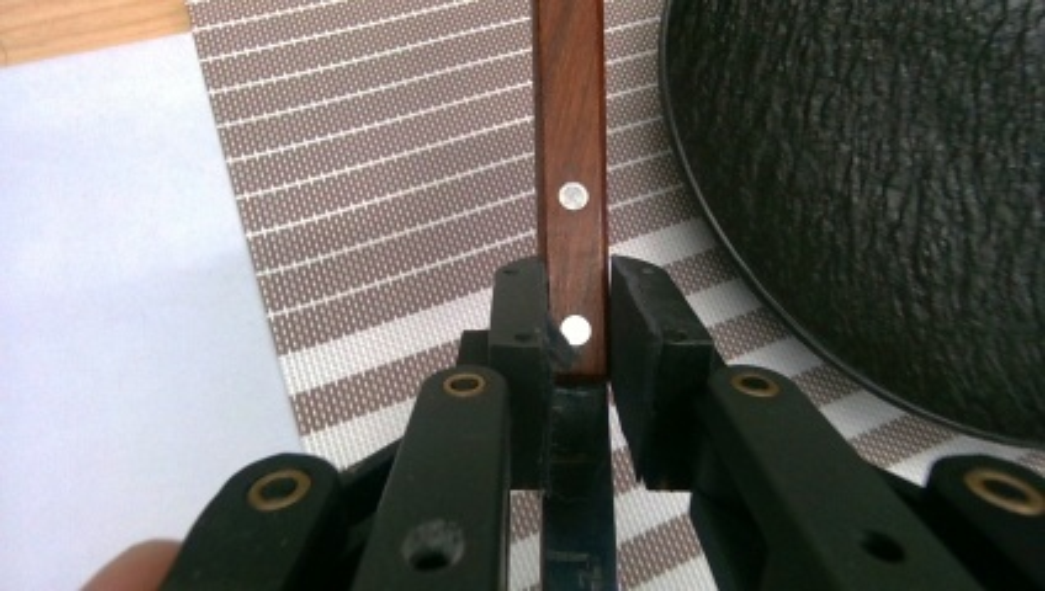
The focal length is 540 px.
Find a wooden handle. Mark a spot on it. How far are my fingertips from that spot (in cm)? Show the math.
Where the fingertips would meet: pixel (571, 326), depth ~ 11.2 cm
Wooden handle: pixel (563, 134), depth ~ 10.5 cm
Forward = object depth - fingertip depth = 10.5 - 11.2 = -0.7 cm
Right of the fingertips ~ -0.2 cm
Down from the fingertips ~ -3.8 cm
Distance = sqrt(forward**2 + right**2 + down**2) = sqrt((-0.7)**2 + (-0.2)**2 + (-3.8)**2) = 3.9 cm
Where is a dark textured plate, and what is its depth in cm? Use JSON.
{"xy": [853, 109], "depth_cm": 17.8}
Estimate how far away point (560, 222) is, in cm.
10.4
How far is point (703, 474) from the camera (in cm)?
7.8
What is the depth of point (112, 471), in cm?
13.7
